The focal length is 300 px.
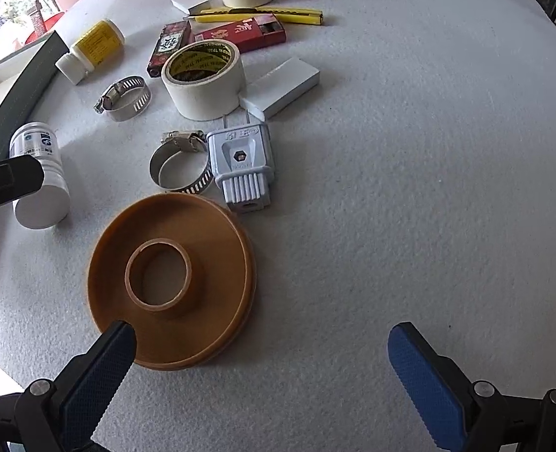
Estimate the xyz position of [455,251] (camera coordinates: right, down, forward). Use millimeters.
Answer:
(89, 12, 134)

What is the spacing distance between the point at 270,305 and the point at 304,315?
0.016 meters

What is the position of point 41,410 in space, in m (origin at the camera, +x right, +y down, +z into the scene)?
(-0.059, 0.046, 0.048)

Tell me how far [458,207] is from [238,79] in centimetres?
14.1

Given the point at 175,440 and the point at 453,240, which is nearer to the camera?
the point at 175,440

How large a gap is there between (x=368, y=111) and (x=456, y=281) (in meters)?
0.107

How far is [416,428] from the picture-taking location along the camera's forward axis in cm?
10.5

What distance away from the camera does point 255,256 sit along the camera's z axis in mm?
141

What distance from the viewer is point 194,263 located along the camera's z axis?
0.418 feet

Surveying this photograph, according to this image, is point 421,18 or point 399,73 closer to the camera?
point 399,73

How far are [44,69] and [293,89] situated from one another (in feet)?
0.848

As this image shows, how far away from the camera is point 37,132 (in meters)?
0.148

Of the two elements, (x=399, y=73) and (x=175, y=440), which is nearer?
(x=175, y=440)

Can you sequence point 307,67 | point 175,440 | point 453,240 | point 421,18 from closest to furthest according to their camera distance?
point 175,440 < point 453,240 < point 307,67 < point 421,18

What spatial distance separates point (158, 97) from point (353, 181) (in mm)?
143

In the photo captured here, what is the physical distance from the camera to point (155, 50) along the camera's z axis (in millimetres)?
196

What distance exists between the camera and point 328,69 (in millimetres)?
184

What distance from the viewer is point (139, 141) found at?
173 millimetres

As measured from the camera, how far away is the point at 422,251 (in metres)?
0.135

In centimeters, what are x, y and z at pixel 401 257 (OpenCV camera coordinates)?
(5.9, 1.4, 13.5)

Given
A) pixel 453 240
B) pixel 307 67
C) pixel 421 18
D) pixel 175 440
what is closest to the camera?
pixel 175 440

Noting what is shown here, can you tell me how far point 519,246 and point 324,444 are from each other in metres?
0.144

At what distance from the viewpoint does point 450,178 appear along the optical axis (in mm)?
148
